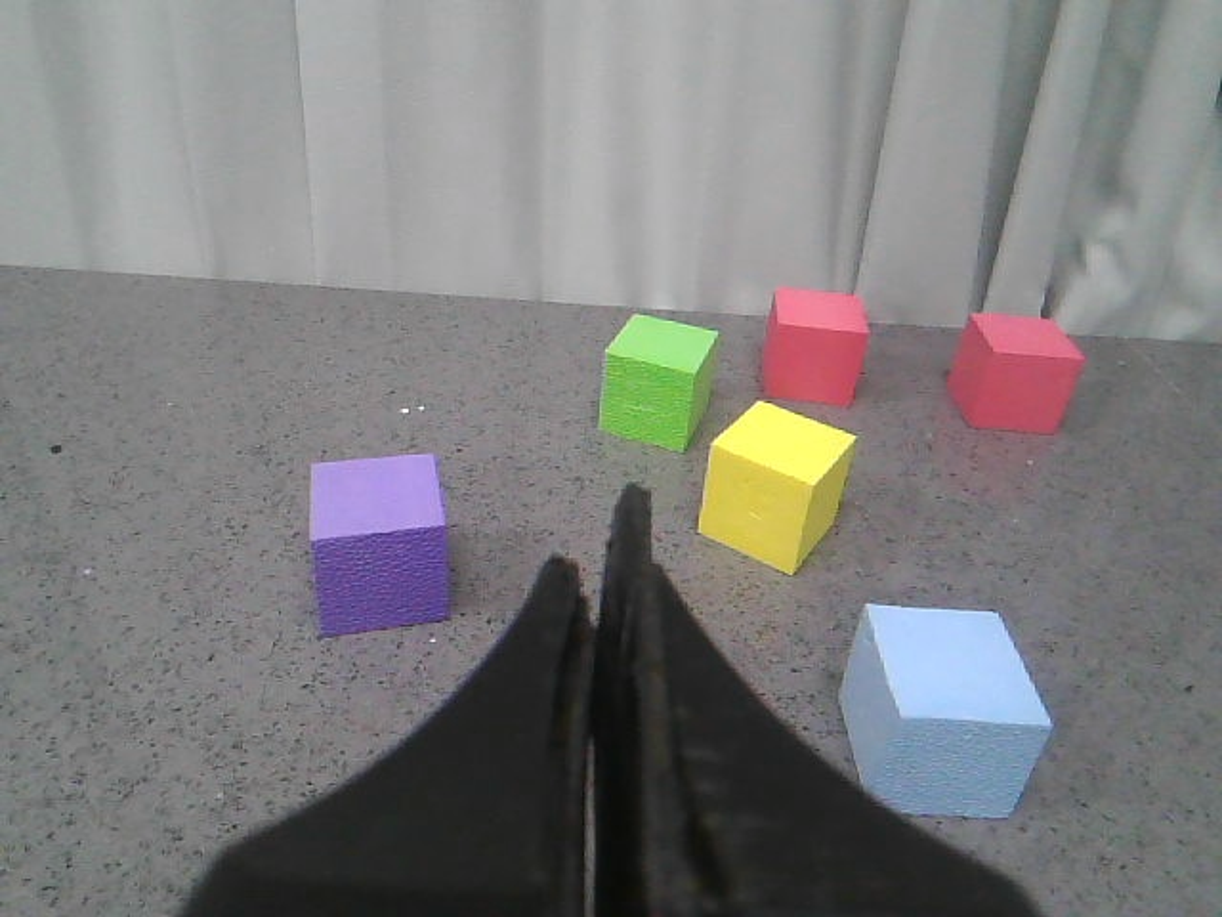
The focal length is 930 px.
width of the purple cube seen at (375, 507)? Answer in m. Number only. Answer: 0.058
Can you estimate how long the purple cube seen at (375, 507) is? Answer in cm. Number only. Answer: 8.2
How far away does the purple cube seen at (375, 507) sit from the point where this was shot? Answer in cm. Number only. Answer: 44.0
